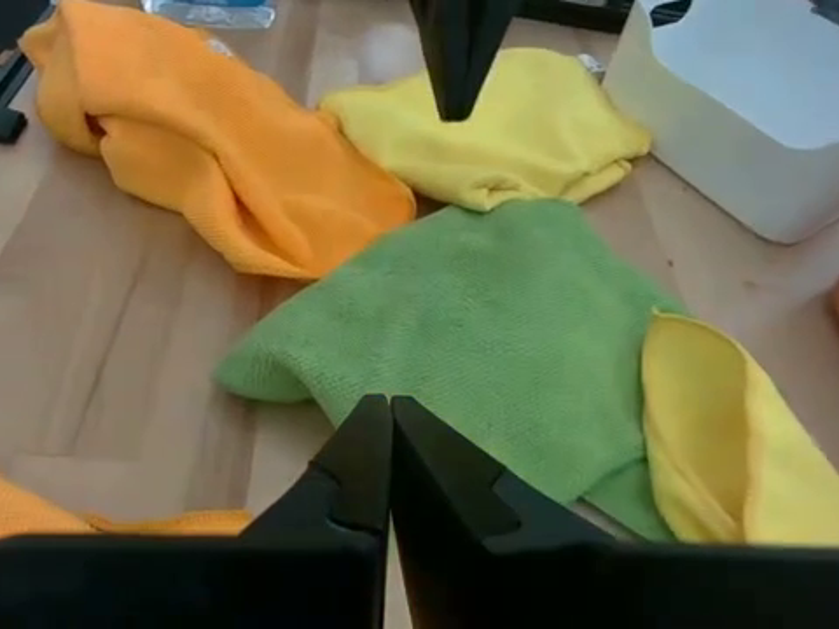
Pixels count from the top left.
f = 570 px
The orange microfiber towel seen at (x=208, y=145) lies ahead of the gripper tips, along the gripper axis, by 199 millimetres.
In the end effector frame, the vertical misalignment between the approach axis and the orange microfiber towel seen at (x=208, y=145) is 36 millimetres up.
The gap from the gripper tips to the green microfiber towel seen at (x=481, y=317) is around 144 millimetres.
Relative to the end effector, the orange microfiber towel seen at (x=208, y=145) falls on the left.
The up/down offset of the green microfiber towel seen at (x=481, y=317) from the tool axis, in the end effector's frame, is 29 millimetres down.
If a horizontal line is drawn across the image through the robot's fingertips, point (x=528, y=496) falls below it.
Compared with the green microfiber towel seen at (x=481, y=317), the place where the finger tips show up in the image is lower.
